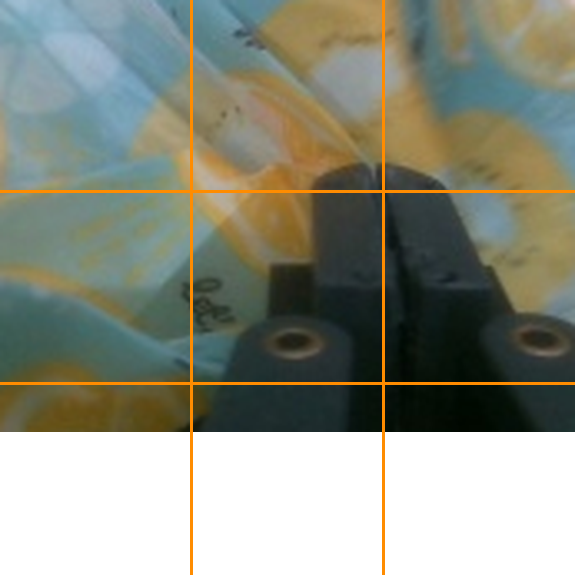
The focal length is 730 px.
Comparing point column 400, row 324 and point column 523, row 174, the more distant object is point column 523, row 174.
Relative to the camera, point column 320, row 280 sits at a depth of 7.9cm.
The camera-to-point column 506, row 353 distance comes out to 6.8cm.
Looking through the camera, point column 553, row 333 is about 7.1cm away.
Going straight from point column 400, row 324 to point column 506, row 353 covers 1.4cm.
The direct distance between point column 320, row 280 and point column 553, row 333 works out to 2.4cm.
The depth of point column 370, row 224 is 9.0cm.
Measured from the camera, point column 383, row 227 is 9.1cm away.
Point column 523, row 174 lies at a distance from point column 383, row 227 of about 8.4cm.
